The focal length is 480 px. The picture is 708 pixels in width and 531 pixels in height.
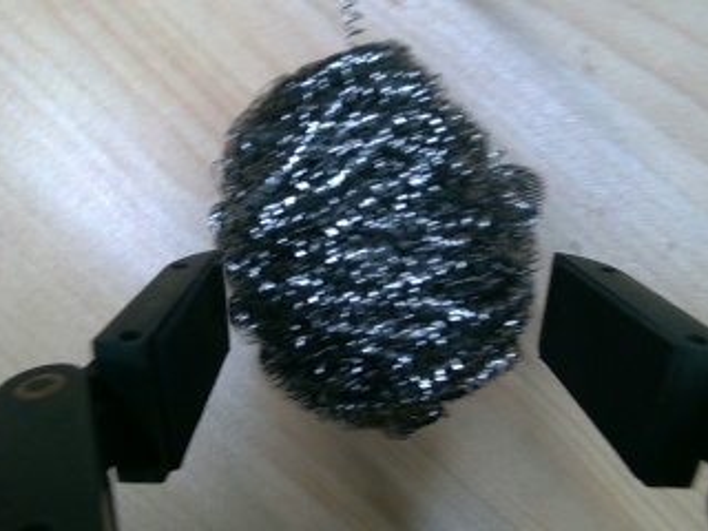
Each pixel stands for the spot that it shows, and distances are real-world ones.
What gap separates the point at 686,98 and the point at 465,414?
3.60 inches

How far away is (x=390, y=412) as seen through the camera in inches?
2.99

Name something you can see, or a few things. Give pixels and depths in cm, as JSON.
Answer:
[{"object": "steel wool scrubber", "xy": [375, 242], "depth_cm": 7.0}]

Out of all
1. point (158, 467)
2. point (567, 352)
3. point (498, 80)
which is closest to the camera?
point (158, 467)

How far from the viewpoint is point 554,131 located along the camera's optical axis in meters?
0.114

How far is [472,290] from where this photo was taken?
0.071 meters

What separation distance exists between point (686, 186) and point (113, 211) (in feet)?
0.452

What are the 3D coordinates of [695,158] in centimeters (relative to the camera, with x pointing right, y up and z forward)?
(8.1, 2.5, 11.4)

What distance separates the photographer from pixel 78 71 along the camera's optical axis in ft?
0.370

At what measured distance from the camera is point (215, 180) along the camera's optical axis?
4.53 inches

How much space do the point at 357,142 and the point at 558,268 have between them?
4.6cm

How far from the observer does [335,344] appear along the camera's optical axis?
7.2 centimetres

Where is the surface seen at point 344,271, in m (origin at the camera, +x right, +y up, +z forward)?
(-0.001, -0.001, 0.070)

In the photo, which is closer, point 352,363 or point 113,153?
point 352,363

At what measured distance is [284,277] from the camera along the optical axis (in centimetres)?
7.2

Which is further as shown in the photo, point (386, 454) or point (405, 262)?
point (386, 454)

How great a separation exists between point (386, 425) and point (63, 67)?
0.110 metres

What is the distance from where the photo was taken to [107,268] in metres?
0.117
